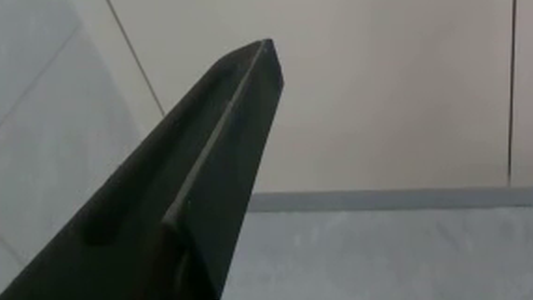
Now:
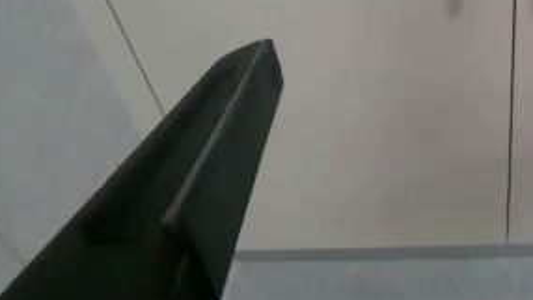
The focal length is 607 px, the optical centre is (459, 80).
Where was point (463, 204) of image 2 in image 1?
[460, 136]
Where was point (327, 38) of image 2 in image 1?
out of view
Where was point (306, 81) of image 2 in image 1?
out of view
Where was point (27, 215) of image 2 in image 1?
out of view
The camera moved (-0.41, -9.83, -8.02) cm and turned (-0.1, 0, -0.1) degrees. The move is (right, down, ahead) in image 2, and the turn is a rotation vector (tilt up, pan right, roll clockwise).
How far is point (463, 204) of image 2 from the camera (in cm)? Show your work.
Same point in image 1: (460, 136)
Lens distortion: small
Without the rotation = (460, 136) rotated by (0.1, 0, 0.1) degrees = (460, 135)
Disparity in y = 135 − 204 = -69 px
Pixels from centre = 135 − 80 = 55 px
Depth = (focal length × move down − pixels from centre × move ahead) ÷ disparity = (607 × (-9.83) − 55 × (-8.02)) ÷ (-69) = (-5966.81 − (-441.1)) ÷ (-69) = -5525.71 ÷ (-69) = 80.1 cm
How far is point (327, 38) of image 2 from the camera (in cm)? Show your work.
Same point in image 1: out of view, so can't triangulate
Depth ≈ 60.3 cm
